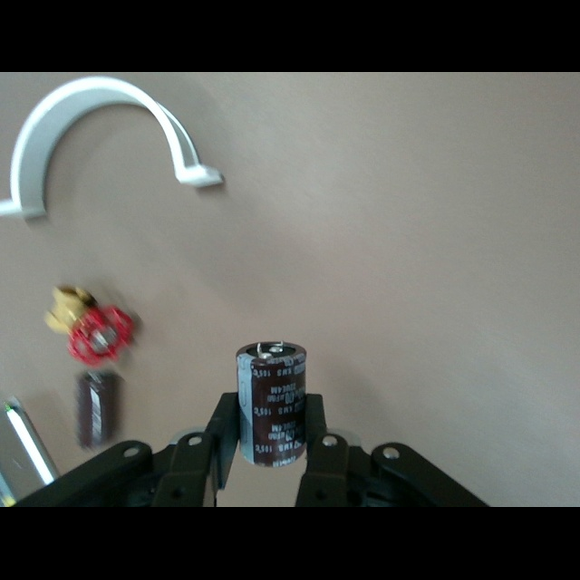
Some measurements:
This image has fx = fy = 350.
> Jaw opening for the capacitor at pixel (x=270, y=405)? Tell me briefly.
That'd be about 2.7 cm.
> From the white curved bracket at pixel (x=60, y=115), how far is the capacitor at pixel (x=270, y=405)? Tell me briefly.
Just about 31.2 cm.
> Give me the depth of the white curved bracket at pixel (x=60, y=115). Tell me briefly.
I'd say 29.5 cm.
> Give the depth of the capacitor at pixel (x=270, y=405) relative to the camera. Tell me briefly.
The depth is 14.1 cm.
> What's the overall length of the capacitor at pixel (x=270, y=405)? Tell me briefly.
Estimated 5.2 cm.
